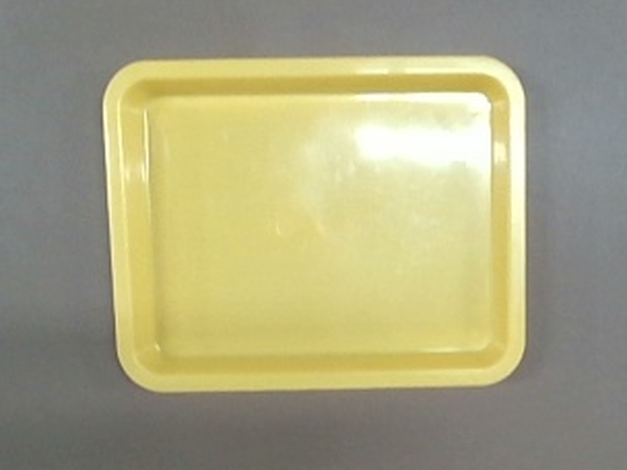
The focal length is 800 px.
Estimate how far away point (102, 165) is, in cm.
65.8
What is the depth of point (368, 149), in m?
0.660
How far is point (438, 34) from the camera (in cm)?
65.1
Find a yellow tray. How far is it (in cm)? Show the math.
Location: (318, 233)
Opposite edges: (111, 227), (522, 220)
Size in the image = √((522 − 111)² + (227 − 220)²) = 411 px
Real size ≈ 32.9 cm
Depth = focal length × real size / size in the image = 800 × 32.9 / 411 = 64.0 cm
